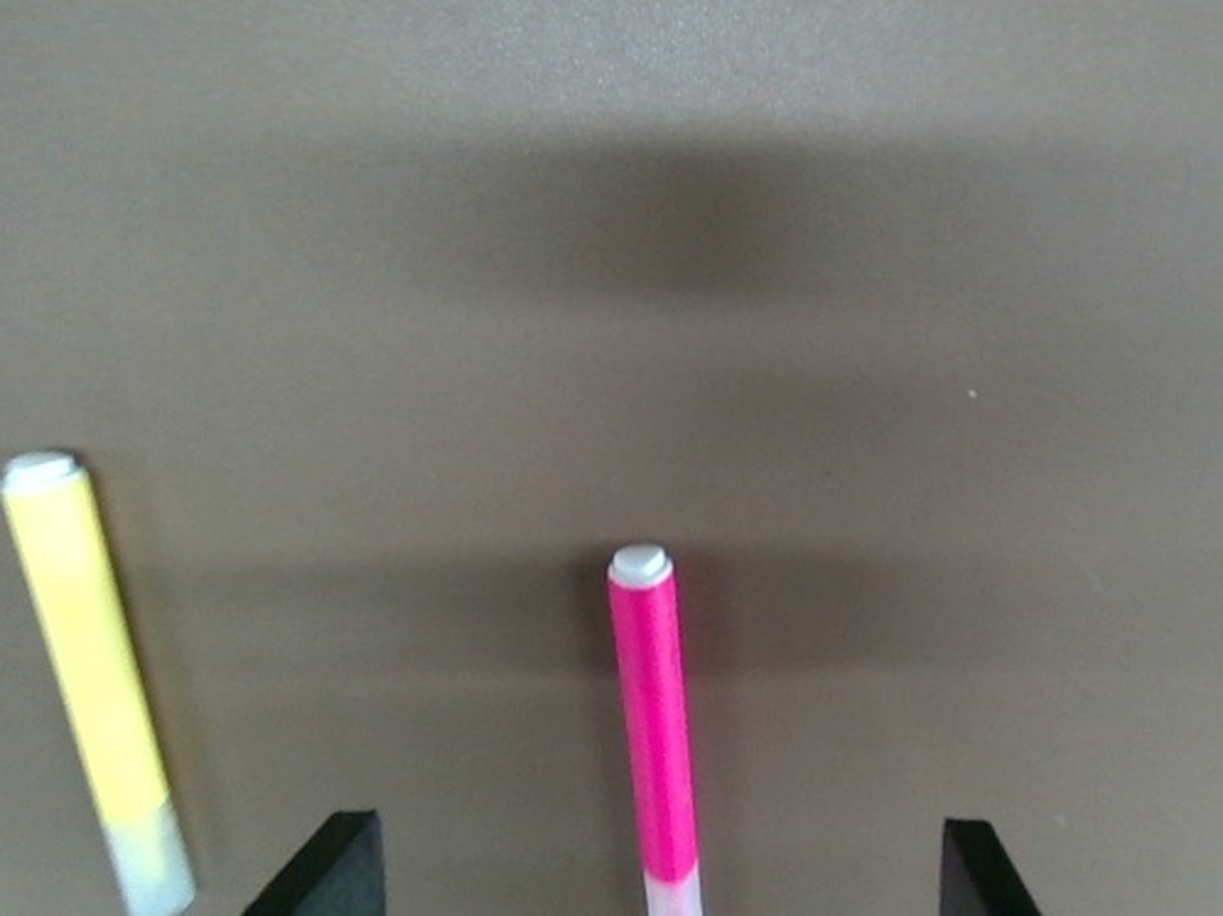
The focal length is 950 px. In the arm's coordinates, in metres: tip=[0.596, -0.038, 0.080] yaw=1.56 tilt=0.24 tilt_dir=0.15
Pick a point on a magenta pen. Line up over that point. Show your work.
Magenta pen: pixel (642, 588)
Spot straight below the gripper: (673, 628)
Gap right in the picture ≈ -0.007 m
Gap up in the picture ≈ 0.012 m
Picture right, in the arm's axes = (cos(yaw), sin(yaw)) = (cos(1.56), sin(1.56)) = (0.011, 1.000)
Picture up, in the arm's axes = (-sin(yaw), cos(yaw)) = (-1.000, 0.011)
Move = gap right × picture right + gap up × picture up = -0.007 × (0.011, 1.000) + 0.012 × (-1.000, 0.011) = (-0.012, -0.007) m
New position = tip + move = (0.596, -0.038) + (-0.012, -0.007) = (0.584, -0.045) m
Distance to move = √((-0.012)² + (-0.007)²) = 0.014 m
Lined up to begin with (within 0.02 m)? 0.014 < 0.02, so yes
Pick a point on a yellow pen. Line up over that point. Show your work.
Yellow pen: pixel (47, 489)
Spot straight below the gripper: (673, 628)
Gap right in the picture ≈ -0.142 m
Gap up in the picture ≈ 0.038 m
Picture right, in the arm's axes = (cos(yaw), sin(yaw)) = (cos(1.56), sin(1.56)) = (0.011, 1.000)
Picture up, in the arm's axes = (-sin(yaw), cos(yaw)) = (-1.000, 0.011)
Move = gap right × picture right + gap up × picture up = -0.142 × (0.011, 1.000) + 0.038 × (-1.000, 0.011) = (-0.040, -0.142) m
New position = tip + move = (0.596, -0.038) + (-0.040, -0.142) = (0.556, -0.180) m
Distance to move = √((-0.040)² + (-0.142)²) = 0.148 m
Lined up to begin with (within 0.02 m)? 0.148 ≥ 0.02, so no
